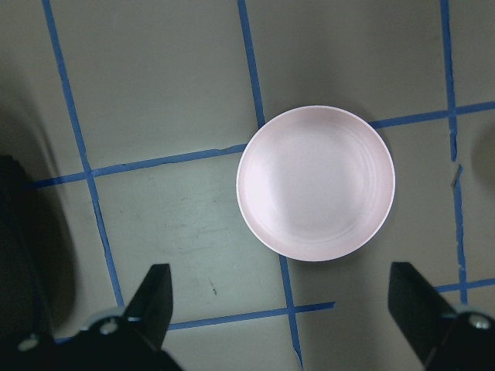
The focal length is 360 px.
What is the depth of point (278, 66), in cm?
45.0
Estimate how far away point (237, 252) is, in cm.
49.6
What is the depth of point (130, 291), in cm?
51.1
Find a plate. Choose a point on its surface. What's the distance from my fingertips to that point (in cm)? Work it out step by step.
Where the fingertips would meet: pixel (279, 272), depth ≈ 15.9 cm
Plate: pixel (315, 185), depth ≈ 47.2 cm
Forward = object depth − fingertip depth = 47.2 − 15.9 = 31.3 cm
Right of the fingertips ≈ 6.9 cm
Down from the fingertips ≈ -3.7 cm
Total distance = √(forward² + right² + down²) = √(31.3² + 6.9² + (-3.7)²) = 32.3 cm
